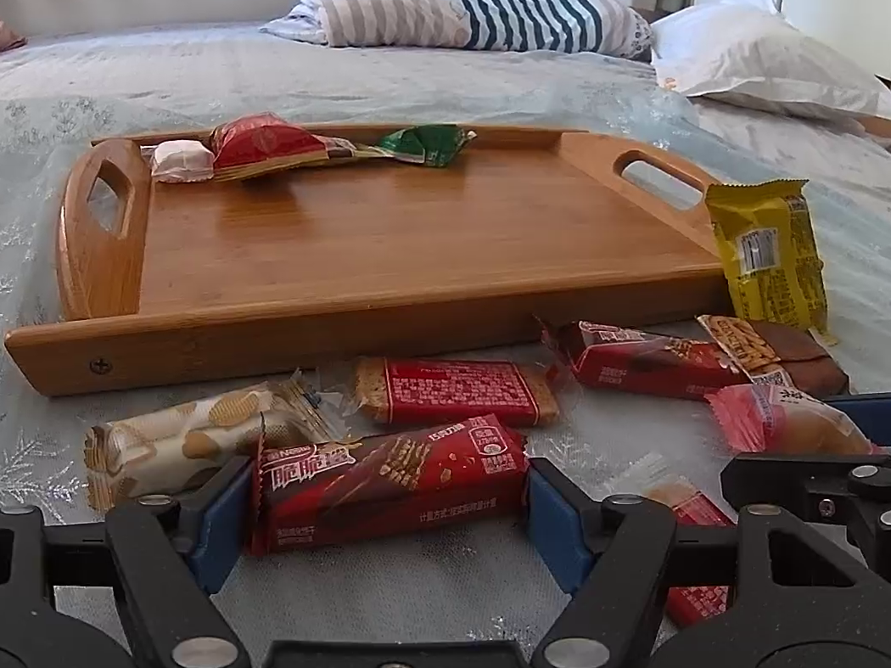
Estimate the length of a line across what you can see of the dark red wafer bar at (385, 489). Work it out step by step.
Physical size ≈ 2.4 cm
Edge pixels: (377, 437), (392, 534)
Apparent size = √((392 − 377)² + (534 − 437)²) = 98 px
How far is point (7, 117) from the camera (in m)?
0.383
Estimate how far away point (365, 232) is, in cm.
30.5
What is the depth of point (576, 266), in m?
0.292
